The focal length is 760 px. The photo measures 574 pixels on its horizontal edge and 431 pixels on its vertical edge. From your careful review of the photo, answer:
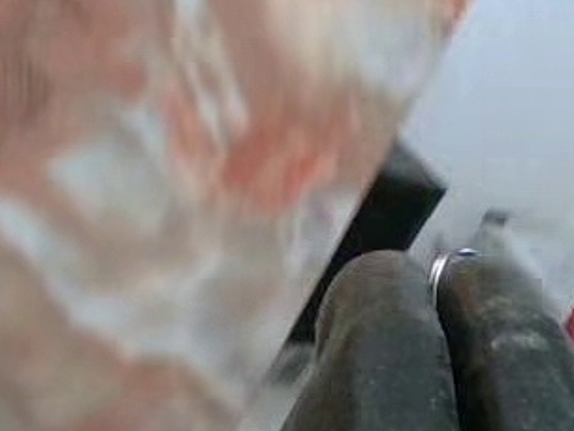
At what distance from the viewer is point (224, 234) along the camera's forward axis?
25.3 centimetres

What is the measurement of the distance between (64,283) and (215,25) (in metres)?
0.090

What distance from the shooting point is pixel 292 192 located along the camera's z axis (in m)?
0.257

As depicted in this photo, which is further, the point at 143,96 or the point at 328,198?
the point at 328,198

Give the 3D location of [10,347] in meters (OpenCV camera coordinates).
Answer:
(-0.084, 0.041, 0.238)

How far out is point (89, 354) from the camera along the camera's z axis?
256 mm

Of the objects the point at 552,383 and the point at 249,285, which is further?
the point at 249,285

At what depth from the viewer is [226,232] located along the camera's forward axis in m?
0.253

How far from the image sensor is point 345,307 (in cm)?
7.9

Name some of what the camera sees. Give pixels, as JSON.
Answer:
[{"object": "thin silver ring", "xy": [446, 258]}]

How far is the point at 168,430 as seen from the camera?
0.300 metres

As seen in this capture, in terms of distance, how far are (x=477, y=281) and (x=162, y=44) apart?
0.474 feet

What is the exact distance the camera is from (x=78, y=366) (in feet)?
0.841

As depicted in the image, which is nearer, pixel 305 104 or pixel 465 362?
pixel 465 362

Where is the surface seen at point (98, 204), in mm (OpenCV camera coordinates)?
(-54, -3, 224)

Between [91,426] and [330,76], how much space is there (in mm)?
151

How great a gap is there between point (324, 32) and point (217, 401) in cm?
15.6

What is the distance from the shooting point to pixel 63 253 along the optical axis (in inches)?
8.96
